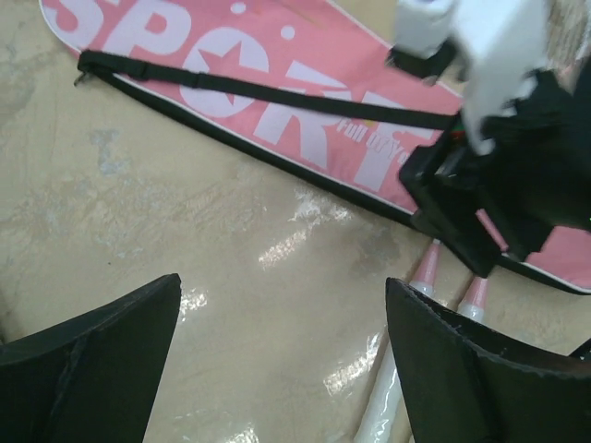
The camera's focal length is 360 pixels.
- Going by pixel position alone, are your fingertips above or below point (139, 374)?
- Above.
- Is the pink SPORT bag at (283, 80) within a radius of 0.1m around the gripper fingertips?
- No.
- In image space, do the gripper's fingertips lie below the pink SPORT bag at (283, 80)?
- Yes.
